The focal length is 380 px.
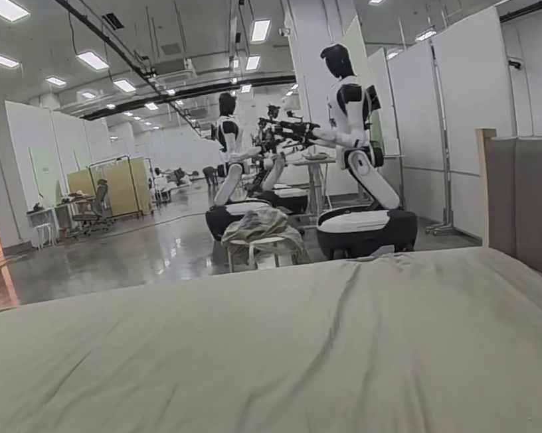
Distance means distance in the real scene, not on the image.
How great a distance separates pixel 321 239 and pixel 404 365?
223.8 centimetres

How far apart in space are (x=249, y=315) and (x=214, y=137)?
11.394 ft

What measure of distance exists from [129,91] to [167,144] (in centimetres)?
162.9

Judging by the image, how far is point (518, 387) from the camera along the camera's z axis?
1.373 feet

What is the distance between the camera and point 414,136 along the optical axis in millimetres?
3868

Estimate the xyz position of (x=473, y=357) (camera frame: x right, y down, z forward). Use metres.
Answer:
(0.319, 0.191, 0.508)

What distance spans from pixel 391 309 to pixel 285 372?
29.9 cm

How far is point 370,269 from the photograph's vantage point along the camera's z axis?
39.86 inches

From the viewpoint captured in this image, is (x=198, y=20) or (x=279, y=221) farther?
(x=198, y=20)

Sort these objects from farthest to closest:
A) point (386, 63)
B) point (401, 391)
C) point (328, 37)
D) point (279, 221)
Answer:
1. point (328, 37)
2. point (386, 63)
3. point (279, 221)
4. point (401, 391)

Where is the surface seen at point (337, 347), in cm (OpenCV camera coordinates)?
(11.2, 20.7, 58.6)

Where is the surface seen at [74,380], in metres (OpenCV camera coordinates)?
(-0.339, 0.270, 0.543)

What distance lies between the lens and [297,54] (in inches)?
239.96

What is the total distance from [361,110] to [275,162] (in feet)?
9.368

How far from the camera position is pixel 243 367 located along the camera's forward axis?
1.799 feet

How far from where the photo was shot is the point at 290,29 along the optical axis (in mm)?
6123

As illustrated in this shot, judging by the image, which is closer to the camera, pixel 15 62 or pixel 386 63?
pixel 386 63

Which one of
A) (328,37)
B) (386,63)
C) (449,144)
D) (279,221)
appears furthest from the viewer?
(328,37)

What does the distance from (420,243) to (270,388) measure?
2912 millimetres

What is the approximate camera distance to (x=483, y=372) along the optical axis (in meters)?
0.466

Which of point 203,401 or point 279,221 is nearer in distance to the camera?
point 203,401

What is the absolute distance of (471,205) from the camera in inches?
117.99

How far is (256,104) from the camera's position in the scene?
8.366 meters
